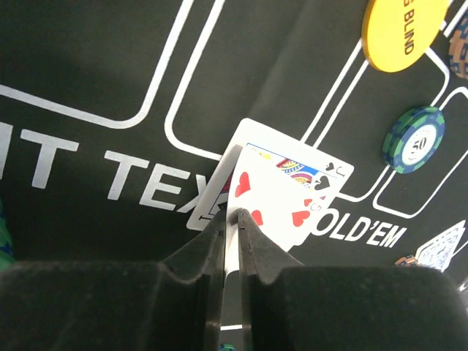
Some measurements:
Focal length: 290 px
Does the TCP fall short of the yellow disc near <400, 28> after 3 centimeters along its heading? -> Yes.
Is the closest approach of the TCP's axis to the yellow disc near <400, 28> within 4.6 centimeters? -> No.
